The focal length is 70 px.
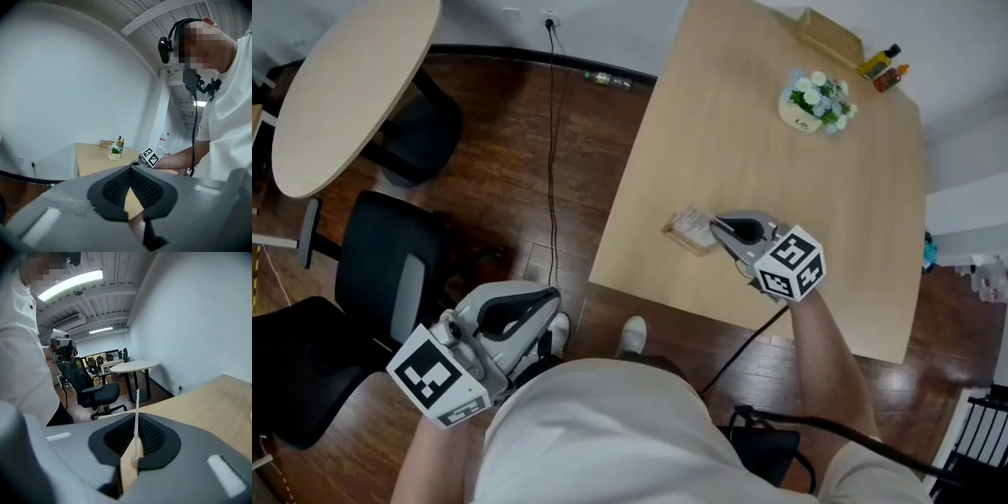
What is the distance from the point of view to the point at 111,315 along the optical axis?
10.556 ft

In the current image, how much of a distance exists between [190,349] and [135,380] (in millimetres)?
1418

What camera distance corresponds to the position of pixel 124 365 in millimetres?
1556

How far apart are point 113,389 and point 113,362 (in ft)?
6.192

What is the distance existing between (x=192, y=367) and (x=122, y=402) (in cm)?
152.3

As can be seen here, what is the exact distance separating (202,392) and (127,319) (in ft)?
18.178

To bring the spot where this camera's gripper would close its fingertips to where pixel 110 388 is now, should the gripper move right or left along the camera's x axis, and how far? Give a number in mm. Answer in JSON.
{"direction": "left", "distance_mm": 235}

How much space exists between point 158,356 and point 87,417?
2057 millimetres

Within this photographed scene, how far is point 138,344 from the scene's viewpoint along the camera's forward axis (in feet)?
10.082

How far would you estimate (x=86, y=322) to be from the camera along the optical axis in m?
3.199

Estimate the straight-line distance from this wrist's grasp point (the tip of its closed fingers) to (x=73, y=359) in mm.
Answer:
341

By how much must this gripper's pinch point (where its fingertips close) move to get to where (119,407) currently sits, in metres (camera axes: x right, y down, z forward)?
(-0.140, 0.500, 1.225)

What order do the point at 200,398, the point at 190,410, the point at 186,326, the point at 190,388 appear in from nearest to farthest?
1. the point at 190,410
2. the point at 200,398
3. the point at 186,326
4. the point at 190,388

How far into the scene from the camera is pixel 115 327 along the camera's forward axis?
5198mm

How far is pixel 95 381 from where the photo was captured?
4132 mm

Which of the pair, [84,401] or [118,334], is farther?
[118,334]

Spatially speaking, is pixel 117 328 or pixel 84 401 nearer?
pixel 84 401

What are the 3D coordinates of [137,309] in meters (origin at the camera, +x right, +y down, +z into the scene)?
(0.346, -2.445, 2.040)

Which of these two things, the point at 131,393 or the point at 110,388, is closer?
the point at 110,388

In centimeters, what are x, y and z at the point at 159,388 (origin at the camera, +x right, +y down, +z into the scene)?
(86.8, 29.6, 180.7)

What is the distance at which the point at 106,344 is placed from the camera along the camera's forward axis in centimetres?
550.6

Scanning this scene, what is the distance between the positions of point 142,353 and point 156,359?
107.4cm

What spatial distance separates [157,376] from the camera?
6.085ft

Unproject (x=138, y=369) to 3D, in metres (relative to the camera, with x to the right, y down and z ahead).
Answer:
(0.176, -0.116, 1.032)

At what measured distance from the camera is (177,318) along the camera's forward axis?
710 mm

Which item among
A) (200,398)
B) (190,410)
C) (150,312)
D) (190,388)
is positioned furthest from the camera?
(150,312)

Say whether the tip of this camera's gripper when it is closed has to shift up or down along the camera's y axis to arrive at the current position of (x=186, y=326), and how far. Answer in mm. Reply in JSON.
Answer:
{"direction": "up", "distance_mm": 712}
